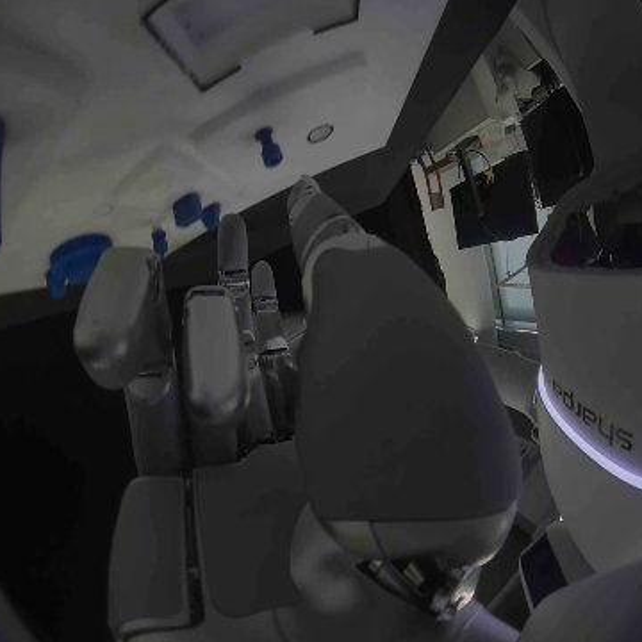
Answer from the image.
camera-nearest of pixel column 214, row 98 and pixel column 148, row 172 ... Pixel column 214, row 98
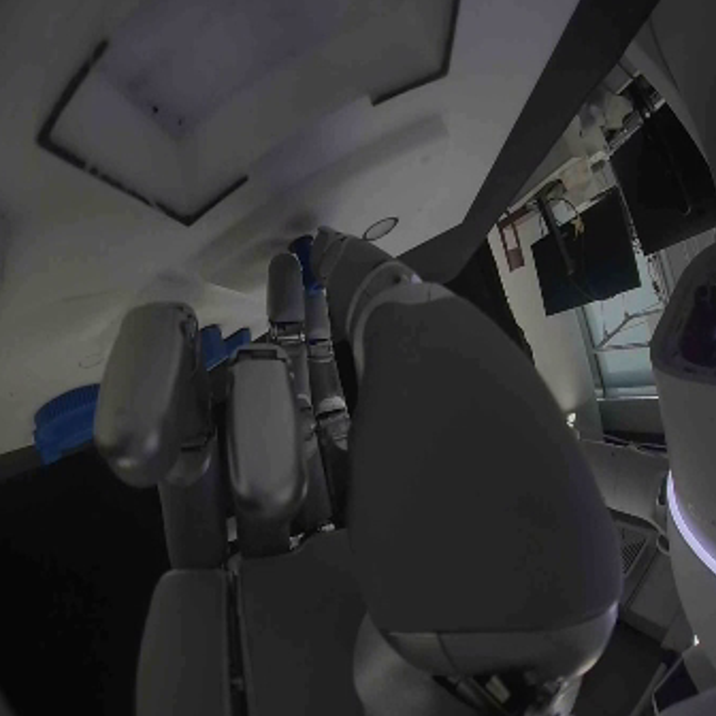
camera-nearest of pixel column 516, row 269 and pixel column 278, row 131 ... Pixel column 278, row 131
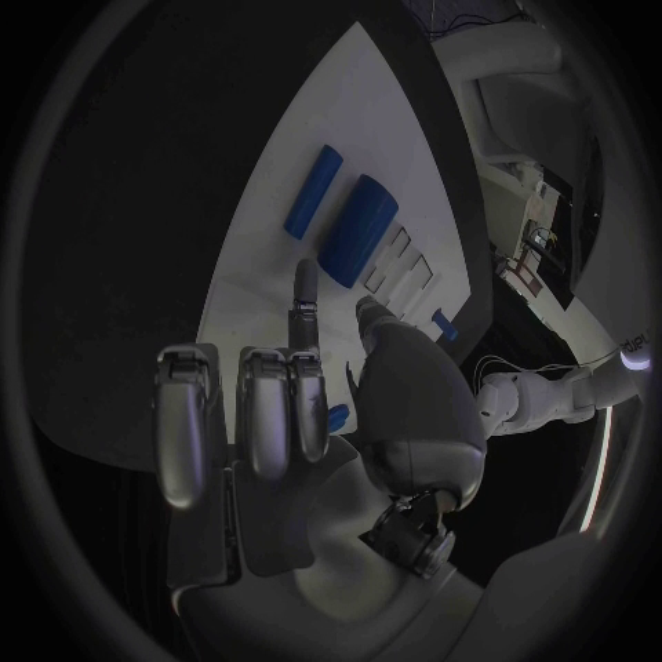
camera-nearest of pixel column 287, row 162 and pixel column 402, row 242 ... Pixel column 287, row 162
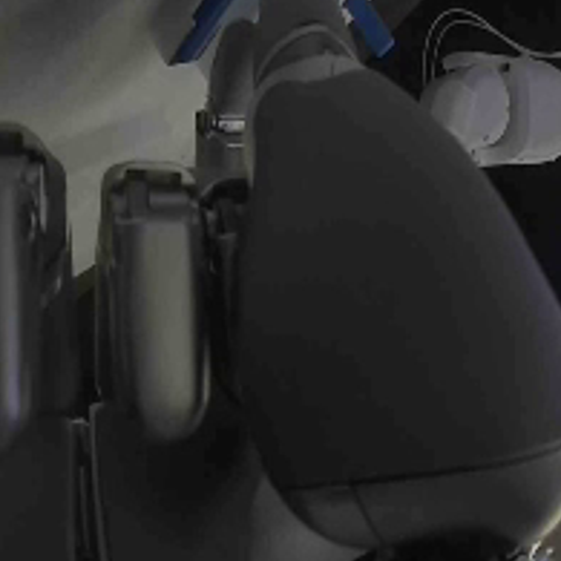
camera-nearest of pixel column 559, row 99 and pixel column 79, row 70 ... Pixel column 79, row 70
